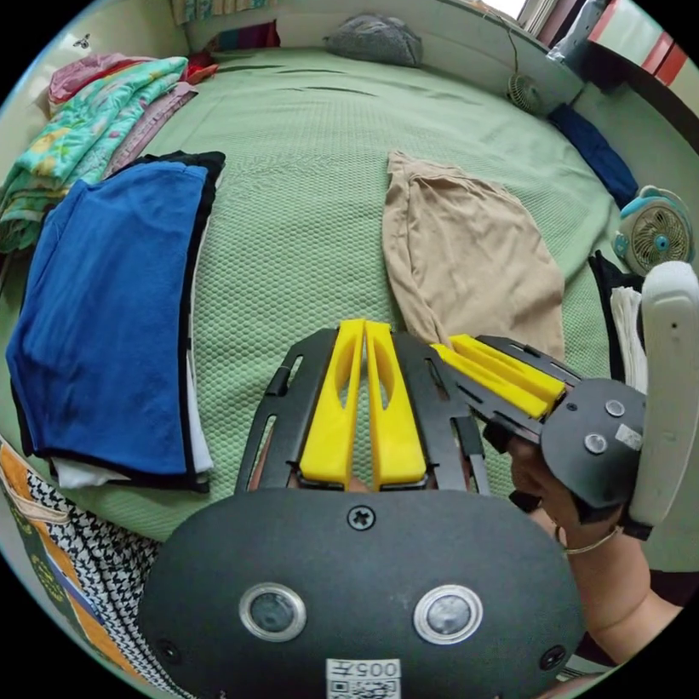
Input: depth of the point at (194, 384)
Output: About 0.208 meters from the camera.
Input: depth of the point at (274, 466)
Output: About 0.066 meters from the camera.
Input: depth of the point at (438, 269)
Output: About 0.251 meters from the camera.
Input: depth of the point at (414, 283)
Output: About 0.241 meters from the camera.
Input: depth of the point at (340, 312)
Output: About 0.233 meters from the camera.
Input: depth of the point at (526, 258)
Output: About 0.276 meters from the camera.
